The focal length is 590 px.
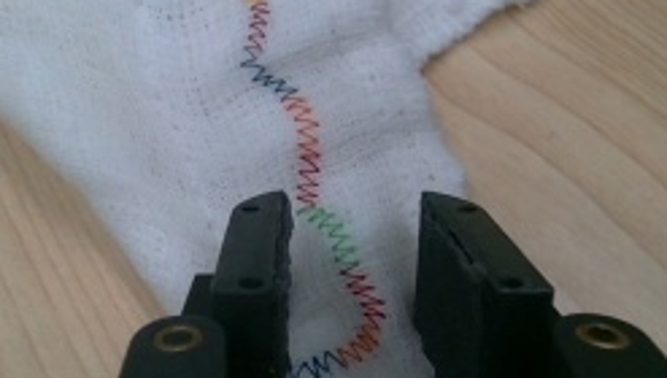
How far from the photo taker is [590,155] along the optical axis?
128 mm

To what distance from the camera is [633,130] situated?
0.131 meters

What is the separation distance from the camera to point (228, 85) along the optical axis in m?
0.106

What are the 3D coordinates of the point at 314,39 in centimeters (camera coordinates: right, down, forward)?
(-0.4, -2.9, 11.3)

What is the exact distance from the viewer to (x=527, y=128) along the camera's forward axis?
0.130 metres

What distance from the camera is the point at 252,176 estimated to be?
100 millimetres

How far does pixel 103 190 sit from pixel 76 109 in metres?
0.016

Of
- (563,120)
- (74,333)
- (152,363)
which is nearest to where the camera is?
(152,363)

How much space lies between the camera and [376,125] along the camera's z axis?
107 millimetres

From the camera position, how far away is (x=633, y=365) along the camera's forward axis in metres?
0.062

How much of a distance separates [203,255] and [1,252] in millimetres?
51

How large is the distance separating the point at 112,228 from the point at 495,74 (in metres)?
0.089

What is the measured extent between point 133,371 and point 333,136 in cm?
5.7

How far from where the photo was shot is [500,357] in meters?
0.069

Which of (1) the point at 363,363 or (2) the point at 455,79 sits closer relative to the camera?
(1) the point at 363,363

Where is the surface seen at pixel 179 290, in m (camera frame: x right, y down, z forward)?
(-0.025, 0.016, 0.093)

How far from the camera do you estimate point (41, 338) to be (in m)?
0.110

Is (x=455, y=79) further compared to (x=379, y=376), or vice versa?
(x=455, y=79)

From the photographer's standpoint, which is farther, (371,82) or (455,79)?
(455,79)

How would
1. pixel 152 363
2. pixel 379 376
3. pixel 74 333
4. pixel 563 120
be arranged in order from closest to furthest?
pixel 152 363, pixel 379 376, pixel 74 333, pixel 563 120

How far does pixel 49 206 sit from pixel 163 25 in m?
0.046

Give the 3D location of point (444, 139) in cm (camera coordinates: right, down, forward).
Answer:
(2.2, -1.0, 12.0)

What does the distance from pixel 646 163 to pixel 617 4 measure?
43 millimetres
